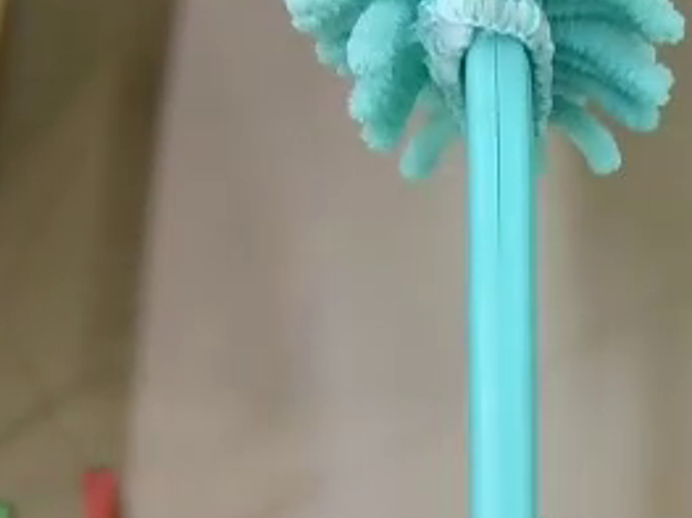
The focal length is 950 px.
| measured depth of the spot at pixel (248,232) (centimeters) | 47.2 |
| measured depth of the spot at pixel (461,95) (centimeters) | 13.8 |
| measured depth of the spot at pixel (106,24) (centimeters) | 53.7 |
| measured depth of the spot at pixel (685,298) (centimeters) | 38.9 |
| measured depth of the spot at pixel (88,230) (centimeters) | 50.9 |
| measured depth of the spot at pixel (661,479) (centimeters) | 37.6 |
